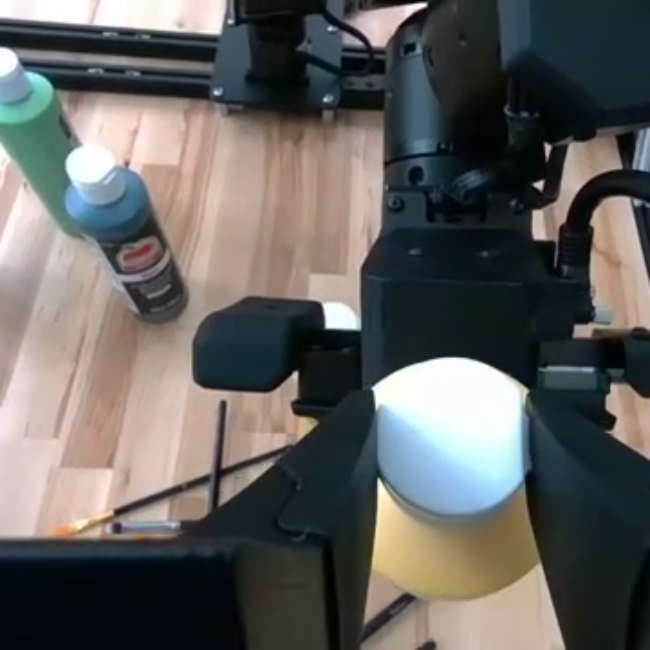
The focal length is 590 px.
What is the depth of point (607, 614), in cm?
7.2
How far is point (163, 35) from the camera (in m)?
0.61
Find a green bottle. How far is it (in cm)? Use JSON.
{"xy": [18, 102], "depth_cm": 39.4}
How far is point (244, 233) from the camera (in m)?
0.53
